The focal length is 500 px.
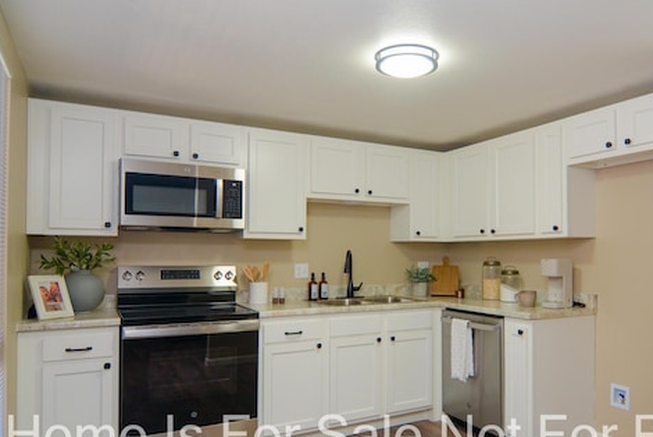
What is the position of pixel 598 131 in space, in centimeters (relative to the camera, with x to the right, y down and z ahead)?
(162, -52, 291)

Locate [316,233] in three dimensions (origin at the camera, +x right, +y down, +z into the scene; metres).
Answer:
(-0.08, 0.12, 4.07)

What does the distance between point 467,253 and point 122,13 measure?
327cm

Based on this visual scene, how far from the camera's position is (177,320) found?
2957 mm

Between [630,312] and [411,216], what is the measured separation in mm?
1733

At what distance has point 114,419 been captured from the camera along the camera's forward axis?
2.82 m

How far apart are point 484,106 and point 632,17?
1.26 metres

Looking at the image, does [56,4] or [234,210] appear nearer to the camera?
[56,4]

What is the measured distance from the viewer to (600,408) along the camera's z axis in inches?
124

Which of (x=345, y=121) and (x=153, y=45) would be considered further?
(x=345, y=121)

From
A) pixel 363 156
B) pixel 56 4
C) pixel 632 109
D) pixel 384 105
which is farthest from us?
pixel 363 156

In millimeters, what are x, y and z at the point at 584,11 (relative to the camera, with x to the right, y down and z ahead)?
(1045, -836, 1998)

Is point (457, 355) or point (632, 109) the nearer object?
point (632, 109)

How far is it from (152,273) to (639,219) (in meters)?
3.16

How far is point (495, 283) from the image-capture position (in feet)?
12.5

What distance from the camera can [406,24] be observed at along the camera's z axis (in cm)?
217

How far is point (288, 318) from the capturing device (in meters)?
3.27

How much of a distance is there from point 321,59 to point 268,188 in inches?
47.7

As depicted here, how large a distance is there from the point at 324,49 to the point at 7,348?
6.54 ft

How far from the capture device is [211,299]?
3615 millimetres

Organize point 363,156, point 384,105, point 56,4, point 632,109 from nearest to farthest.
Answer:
point 56,4 < point 632,109 < point 384,105 < point 363,156

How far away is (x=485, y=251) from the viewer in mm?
4213

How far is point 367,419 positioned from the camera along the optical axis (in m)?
3.48
